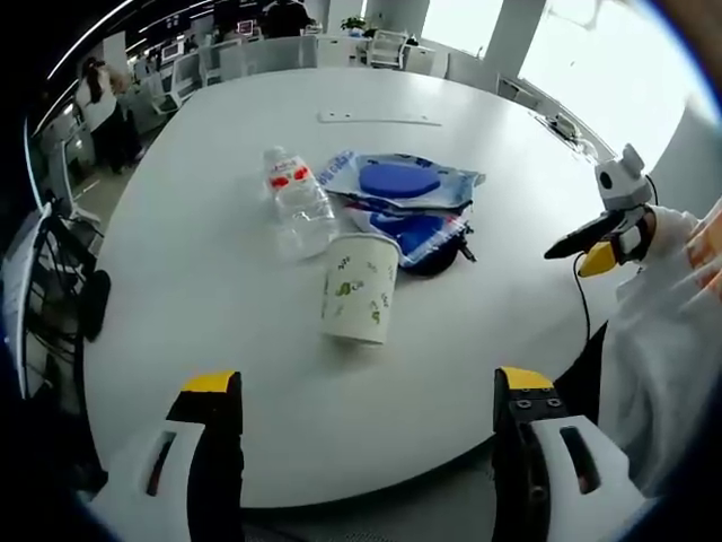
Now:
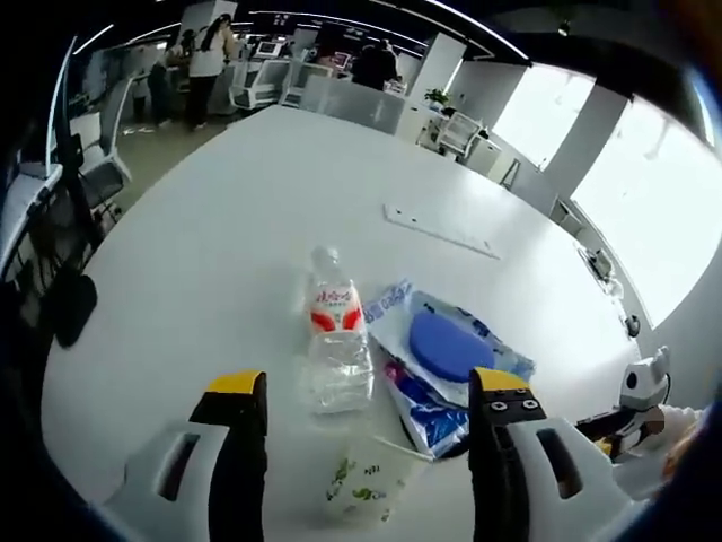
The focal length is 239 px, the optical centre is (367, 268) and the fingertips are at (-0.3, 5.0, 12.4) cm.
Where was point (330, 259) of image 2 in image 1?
[278, 152]
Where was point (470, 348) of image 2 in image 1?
[417, 175]
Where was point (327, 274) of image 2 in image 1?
[277, 160]
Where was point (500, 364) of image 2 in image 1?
[446, 179]
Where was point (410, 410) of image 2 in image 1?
[370, 222]
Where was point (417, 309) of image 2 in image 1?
[362, 165]
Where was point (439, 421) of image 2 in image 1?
[408, 235]
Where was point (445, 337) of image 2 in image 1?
[390, 173]
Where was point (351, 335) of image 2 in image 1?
[304, 182]
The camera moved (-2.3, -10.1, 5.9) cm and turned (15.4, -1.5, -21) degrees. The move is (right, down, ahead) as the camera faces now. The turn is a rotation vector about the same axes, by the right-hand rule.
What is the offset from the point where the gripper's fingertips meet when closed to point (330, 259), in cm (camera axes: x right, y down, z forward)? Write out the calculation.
Same point in image 1: (278, 152)
Lens distortion: too large to triangulate
Estimated depth ≈ 26.3 cm
Right of the camera = (x - centre x) · depth / focal length = (330 - 367) · 26.3 / 239 = -4.1 cm
Down from the camera = (y - centre y) · depth / focal length = (259 - 268) · 26.3 / 239 = -1.0 cm
Offset = (right, down, depth) - fingertips = (-4.1, -1.0, 26.3) - (-0.3, 5.0, 12.4) = (-3.8, -6.0, 13.9) cm
Between the fingers? no
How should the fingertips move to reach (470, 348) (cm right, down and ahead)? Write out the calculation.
Same point in image 1: (417, 175)
Lens distortion: too large to triangulate
Estimated depth ≈ 24.1 cm
Right of the camera ≈ 11.7 cm
Down from the camera ≈ 9.0 cm
Offset = (right, down, depth) - fingertips = (11.7, 9.0, 24.1) - (-0.3, 5.0, 12.4) = (12.0, 4.0, 11.7) cm
Between the fingers? no
